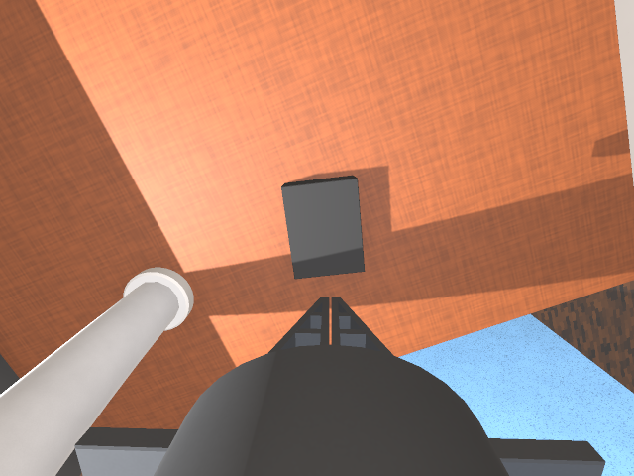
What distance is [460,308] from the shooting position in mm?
448

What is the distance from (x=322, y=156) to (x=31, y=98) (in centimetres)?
35.5

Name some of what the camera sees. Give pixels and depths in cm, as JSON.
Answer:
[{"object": "box", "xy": [324, 226], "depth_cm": 36.5}]

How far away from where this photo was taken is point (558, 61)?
359 millimetres

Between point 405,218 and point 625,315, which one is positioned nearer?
point 405,218

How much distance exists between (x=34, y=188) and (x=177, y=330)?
26.3cm

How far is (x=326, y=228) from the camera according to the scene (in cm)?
36.5

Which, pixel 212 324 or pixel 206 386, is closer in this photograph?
pixel 212 324

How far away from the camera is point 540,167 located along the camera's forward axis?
39.2 centimetres

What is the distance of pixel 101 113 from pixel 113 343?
10.74 inches

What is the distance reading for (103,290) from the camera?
437mm

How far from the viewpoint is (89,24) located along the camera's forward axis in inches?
13.67

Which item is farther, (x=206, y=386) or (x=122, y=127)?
(x=206, y=386)

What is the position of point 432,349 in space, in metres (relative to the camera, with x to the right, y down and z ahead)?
(0.313, 0.303, 0.836)

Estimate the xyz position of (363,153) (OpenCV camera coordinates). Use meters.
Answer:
(0.058, -0.106, 0.387)

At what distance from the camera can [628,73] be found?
1.543ft

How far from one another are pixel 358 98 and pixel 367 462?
38.6cm

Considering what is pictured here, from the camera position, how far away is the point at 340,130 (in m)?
0.38
